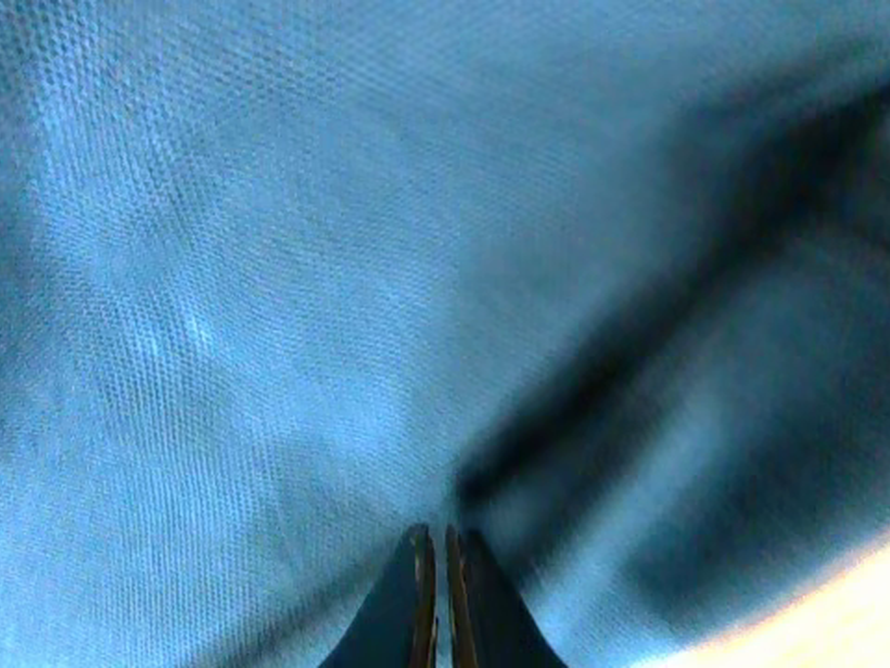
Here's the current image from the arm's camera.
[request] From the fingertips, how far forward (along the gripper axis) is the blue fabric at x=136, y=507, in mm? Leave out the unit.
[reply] 21
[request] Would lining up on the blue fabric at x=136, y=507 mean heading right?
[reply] no
